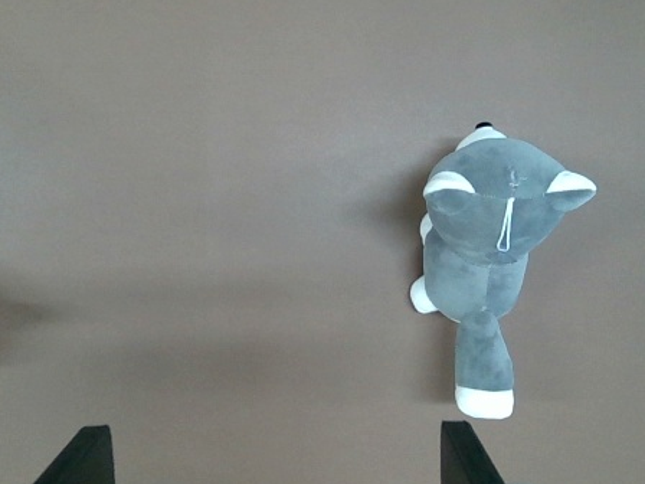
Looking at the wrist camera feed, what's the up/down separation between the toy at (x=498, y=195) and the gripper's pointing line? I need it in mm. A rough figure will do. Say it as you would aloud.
Fifty-four millimetres up.
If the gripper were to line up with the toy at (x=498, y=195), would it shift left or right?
Right.
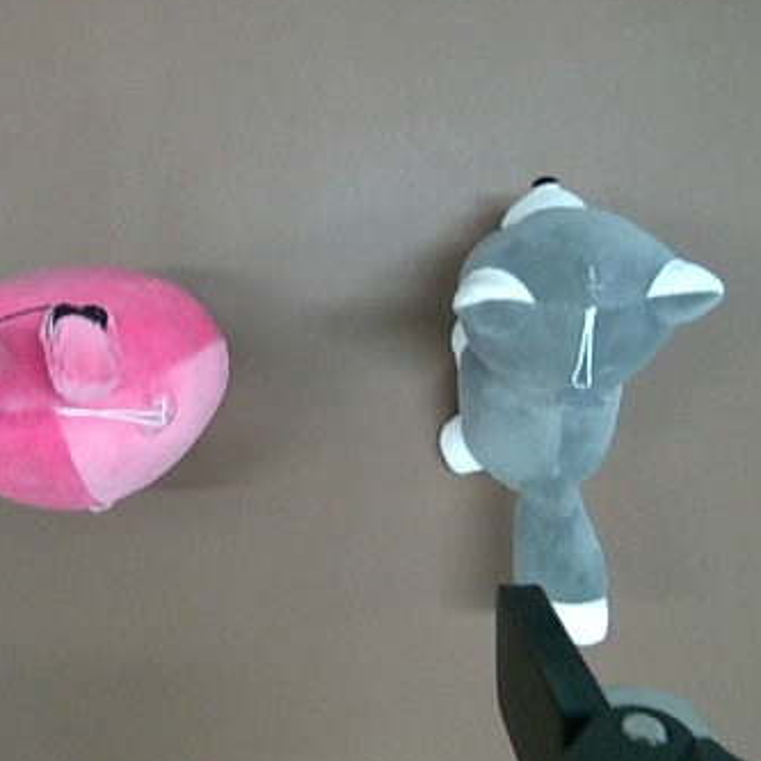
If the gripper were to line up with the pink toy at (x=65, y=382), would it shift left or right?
Left.
